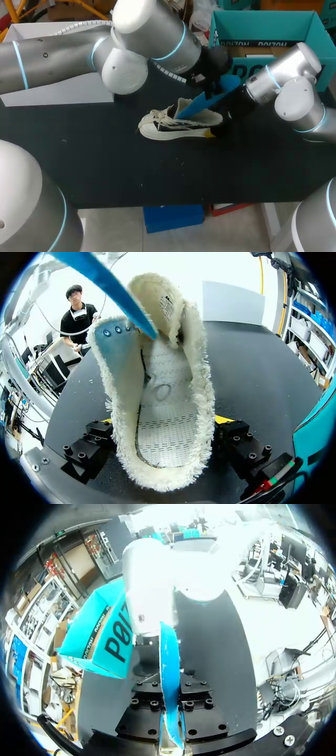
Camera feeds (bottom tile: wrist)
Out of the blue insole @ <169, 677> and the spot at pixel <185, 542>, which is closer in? The blue insole @ <169, 677> sits closer.
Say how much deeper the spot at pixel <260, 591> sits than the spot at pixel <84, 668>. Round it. Approximately 0.89 m.
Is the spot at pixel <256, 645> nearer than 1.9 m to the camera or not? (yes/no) yes
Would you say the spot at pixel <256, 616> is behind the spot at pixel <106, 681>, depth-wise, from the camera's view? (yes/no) yes
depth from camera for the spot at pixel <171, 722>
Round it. Estimated at 0.09 m.
